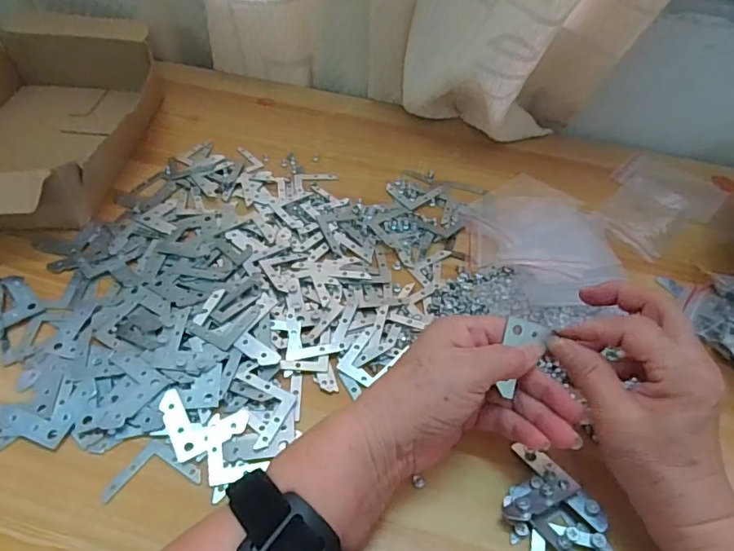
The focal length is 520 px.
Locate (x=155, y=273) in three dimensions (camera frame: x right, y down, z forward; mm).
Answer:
(-167, -2, 414)

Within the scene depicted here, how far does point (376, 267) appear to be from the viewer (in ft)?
1.430

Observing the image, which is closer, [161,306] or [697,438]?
[697,438]

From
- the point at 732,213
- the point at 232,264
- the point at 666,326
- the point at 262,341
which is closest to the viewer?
the point at 666,326

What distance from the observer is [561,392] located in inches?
11.30

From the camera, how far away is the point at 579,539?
286mm

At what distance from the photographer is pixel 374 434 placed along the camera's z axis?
0.258 meters

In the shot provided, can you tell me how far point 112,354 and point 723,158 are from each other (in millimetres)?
651

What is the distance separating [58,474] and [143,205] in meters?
0.252

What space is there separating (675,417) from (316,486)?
0.583 ft

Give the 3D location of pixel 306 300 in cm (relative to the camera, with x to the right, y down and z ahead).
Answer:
(-4.6, 1.9, 39.9)

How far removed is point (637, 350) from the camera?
0.274m

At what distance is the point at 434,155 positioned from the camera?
57.1cm

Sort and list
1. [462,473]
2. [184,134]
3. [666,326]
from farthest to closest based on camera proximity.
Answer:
[184,134]
[462,473]
[666,326]

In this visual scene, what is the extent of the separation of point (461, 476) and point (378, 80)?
1.496 ft

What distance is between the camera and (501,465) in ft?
1.056

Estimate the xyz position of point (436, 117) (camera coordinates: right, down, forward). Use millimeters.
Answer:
(82, -186, 615)

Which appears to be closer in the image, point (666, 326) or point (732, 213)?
point (666, 326)

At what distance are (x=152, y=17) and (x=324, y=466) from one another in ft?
2.127

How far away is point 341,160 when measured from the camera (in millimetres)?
554

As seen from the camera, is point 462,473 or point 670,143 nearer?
point 462,473

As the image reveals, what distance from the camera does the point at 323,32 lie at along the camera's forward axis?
2.095 ft

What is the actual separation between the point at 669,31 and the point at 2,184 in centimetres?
62.8
